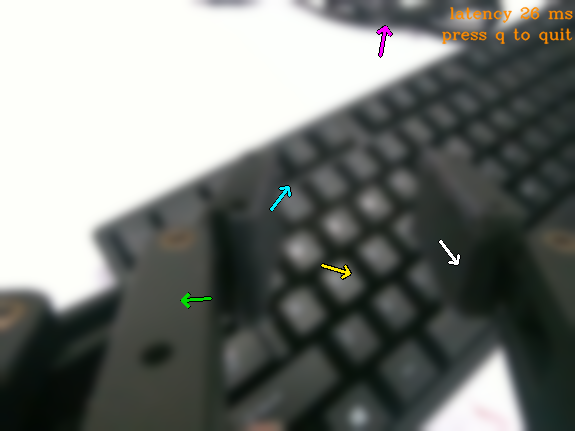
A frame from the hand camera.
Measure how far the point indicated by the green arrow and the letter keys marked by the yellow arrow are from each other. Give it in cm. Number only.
9.4

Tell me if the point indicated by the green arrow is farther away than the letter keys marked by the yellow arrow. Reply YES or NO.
NO.

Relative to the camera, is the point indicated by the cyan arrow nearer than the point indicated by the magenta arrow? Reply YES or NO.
YES.

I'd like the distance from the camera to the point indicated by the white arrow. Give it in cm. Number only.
8.3

